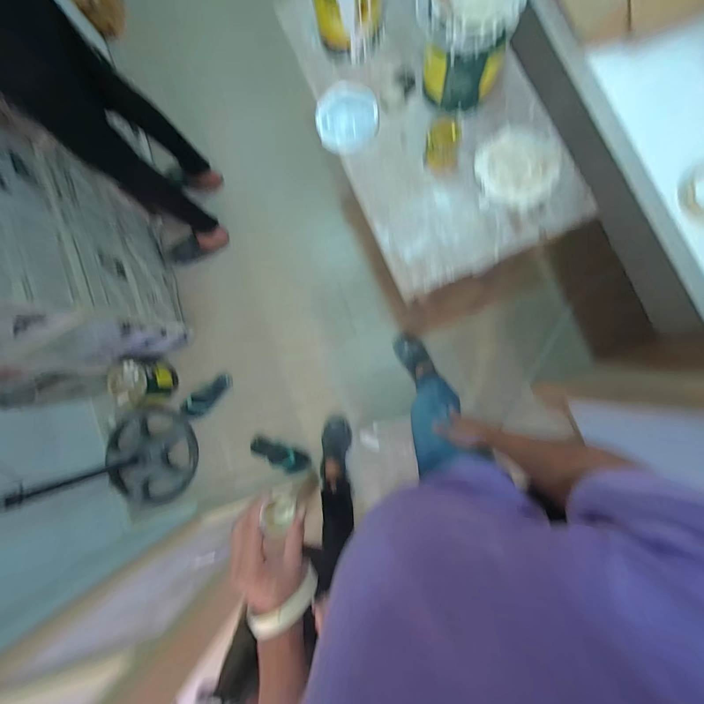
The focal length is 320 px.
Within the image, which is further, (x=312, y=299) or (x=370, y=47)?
(x=312, y=299)

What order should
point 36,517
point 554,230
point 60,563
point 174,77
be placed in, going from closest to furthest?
point 554,230 → point 36,517 → point 60,563 → point 174,77

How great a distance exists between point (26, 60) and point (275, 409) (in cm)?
124.9

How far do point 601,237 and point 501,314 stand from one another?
18.05 inches

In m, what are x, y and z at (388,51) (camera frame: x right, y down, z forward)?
(0.094, -0.763, 0.818)

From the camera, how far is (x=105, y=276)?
1071 millimetres

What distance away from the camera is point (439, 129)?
712 millimetres

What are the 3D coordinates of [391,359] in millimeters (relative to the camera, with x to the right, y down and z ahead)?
(162, 32, 1334)

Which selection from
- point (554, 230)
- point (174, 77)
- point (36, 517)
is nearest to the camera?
point (554, 230)

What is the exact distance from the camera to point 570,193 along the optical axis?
2.384 ft

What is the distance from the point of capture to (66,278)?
36.27 inches

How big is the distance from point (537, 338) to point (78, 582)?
2095mm

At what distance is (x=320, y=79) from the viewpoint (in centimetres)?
81.6

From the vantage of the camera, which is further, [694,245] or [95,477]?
[95,477]

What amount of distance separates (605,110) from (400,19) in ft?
1.90

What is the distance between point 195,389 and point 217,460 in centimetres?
33.1

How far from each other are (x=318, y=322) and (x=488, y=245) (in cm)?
86.2

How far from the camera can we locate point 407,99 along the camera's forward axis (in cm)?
78.5

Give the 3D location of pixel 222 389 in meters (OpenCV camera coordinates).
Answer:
(-0.585, 0.168, 1.456)

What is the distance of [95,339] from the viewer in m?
1.07

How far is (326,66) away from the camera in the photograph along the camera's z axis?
0.82 metres

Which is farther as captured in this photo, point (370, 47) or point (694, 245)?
point (370, 47)

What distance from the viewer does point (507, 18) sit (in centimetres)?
58.0
